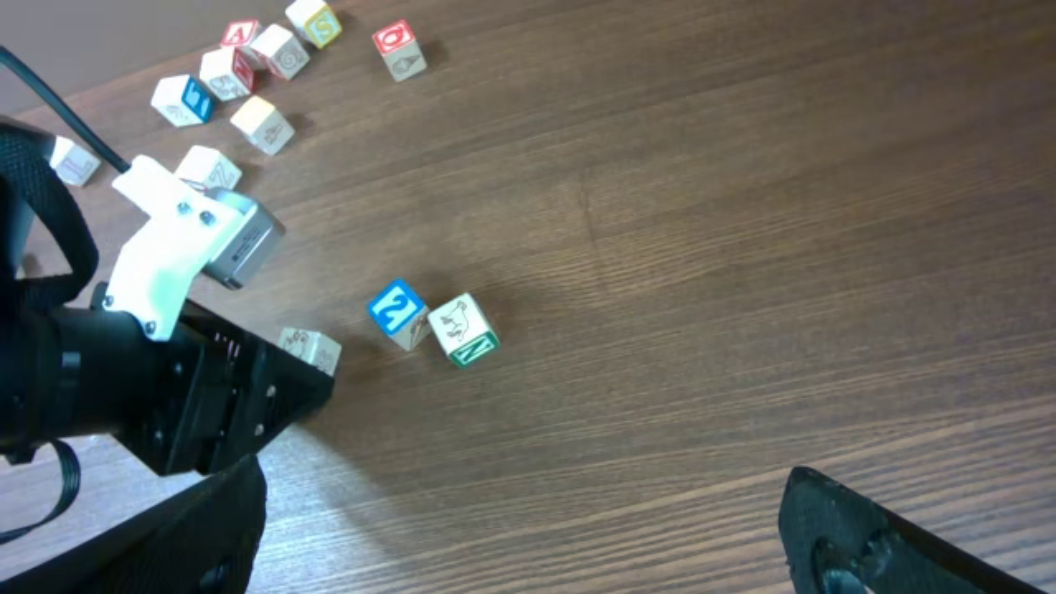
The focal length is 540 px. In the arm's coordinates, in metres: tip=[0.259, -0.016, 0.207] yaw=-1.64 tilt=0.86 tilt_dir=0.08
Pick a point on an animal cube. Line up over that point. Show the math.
Animal cube: pixel (459, 324)
Spot straight below the gripper: (589, 521)
Error right in the image ≈ -0.073 m
Error up in the image ≈ 0.107 m
Image right, in the arm's axes = (cos(yaw), sin(yaw)) = (cos(-1.64), sin(-1.64)) = (-0.069, -0.998)
Image up, in the arm's axes = (-sin(yaw), cos(yaw)) = (0.998, -0.069)
Move = error right × image right + error up × image up = -0.073 × (-0.069, -0.998) + 0.107 × (0.998, -0.069) = (0.112, 0.065) m
Goal = tip + move = (0.259, -0.016) + (0.112, 0.065) = (0.371, 0.049) m
Distance to move = √(0.112² + 0.065²) = 0.129 m
Already lined up (within 0.02 m)? 0.129 ≥ 0.02, so no
